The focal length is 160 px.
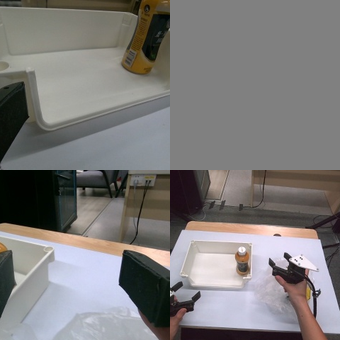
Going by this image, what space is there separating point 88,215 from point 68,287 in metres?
2.23

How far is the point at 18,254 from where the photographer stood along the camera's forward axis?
0.32 meters

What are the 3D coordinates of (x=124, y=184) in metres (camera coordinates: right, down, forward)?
(0.706, -1.305, 3.091)

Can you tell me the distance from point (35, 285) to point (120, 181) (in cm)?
381.5

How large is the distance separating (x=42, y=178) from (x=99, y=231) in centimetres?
93.3

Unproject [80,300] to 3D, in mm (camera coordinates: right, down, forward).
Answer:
(-8, 82, 288)

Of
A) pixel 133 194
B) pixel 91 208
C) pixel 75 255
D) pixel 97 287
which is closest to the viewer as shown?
pixel 97 287

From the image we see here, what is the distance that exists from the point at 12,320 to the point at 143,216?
1.43 m

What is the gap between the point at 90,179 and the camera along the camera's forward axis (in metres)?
3.00

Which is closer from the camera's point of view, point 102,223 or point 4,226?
point 4,226

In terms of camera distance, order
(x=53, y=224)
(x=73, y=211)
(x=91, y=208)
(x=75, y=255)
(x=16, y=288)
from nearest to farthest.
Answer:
1. (x=16, y=288)
2. (x=75, y=255)
3. (x=53, y=224)
4. (x=73, y=211)
5. (x=91, y=208)

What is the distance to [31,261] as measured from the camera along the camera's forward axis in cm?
31.6

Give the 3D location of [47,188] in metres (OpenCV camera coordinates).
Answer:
(-0.329, -0.579, 1.354)

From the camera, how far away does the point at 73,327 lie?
0.16 metres

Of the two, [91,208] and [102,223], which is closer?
[102,223]

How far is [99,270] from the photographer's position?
35.7 cm

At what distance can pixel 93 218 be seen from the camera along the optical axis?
2.31m

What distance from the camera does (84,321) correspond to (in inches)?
6.23

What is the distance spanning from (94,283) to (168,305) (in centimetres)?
25.1

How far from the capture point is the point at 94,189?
12.199 feet

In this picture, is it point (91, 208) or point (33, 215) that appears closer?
point (33, 215)

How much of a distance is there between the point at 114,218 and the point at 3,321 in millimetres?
2243

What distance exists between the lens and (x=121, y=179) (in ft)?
11.73
